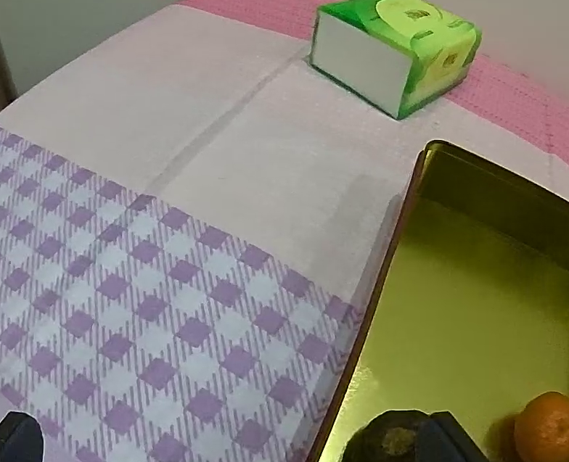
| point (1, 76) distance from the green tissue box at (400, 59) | 102 cm |
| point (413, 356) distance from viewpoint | 21 cm |
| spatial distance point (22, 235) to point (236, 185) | 13 cm |
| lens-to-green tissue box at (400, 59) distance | 31 cm |
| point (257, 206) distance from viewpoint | 26 cm |
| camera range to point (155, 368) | 19 cm |
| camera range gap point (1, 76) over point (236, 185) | 64 cm |
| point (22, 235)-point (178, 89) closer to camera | point (22, 235) |
